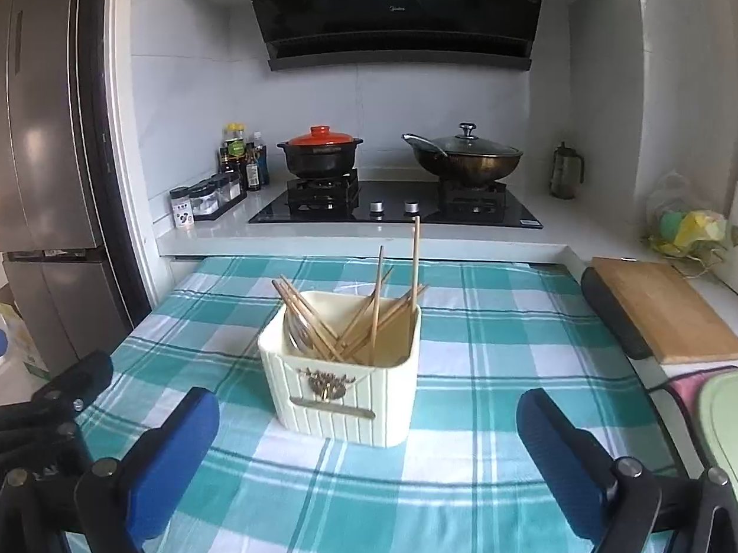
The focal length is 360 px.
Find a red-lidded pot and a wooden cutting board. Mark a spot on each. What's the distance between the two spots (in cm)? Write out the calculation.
Red-lidded pot: at (321, 152), depth ≈ 94.3 cm
Wooden cutting board: at (669, 322), depth ≈ 41.4 cm
Gap in the image plane ≈ 72.3 cm
Depth gap = 94.3 - 41.4 = 52.9 cm
Straight-line distance = √(gap in the image plane² + depth gap²) = √(72.3² + 52.9²) = 89.6 cm
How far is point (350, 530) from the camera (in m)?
0.29
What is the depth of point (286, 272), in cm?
76.7
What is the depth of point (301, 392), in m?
0.36
